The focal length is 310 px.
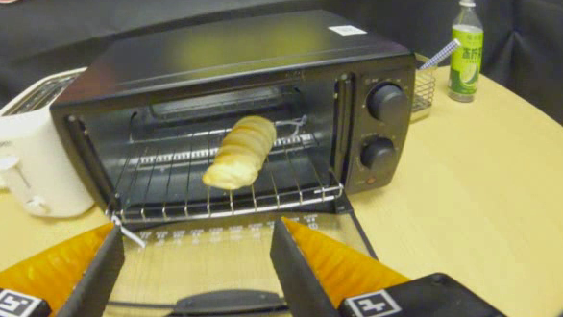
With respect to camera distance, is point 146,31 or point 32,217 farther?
point 146,31

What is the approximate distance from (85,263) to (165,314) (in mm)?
185

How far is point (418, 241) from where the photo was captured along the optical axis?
294 millimetres

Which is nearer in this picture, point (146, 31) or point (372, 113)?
point (372, 113)

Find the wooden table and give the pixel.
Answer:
[500, 207]

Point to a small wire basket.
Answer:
(422, 87)

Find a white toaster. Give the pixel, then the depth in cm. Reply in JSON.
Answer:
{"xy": [34, 151], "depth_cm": 25.0}

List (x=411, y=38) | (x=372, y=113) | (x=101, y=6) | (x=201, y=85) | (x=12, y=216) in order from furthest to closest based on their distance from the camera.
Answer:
(x=411, y=38) → (x=101, y=6) → (x=12, y=216) → (x=372, y=113) → (x=201, y=85)

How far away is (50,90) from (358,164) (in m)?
0.396

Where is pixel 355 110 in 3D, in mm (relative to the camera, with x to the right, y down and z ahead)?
(65, -44, 262)

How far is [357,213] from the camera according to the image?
1.097 ft

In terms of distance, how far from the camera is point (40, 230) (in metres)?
0.310

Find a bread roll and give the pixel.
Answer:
(241,153)

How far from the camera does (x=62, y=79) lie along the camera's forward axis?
36.9 cm

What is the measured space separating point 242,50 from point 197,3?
37.7 cm

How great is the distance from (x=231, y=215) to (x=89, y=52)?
20.15 inches

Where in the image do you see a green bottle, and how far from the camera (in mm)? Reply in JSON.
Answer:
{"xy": [466, 52], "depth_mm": 442}

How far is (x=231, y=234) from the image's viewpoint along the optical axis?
0.320m

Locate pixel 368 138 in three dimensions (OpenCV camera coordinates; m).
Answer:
(0.080, -0.018, 0.281)

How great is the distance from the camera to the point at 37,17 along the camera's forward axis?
1.478 ft

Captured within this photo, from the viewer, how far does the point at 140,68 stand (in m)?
0.255

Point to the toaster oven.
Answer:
[241, 111]

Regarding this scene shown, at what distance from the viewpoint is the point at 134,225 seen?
1.047 feet
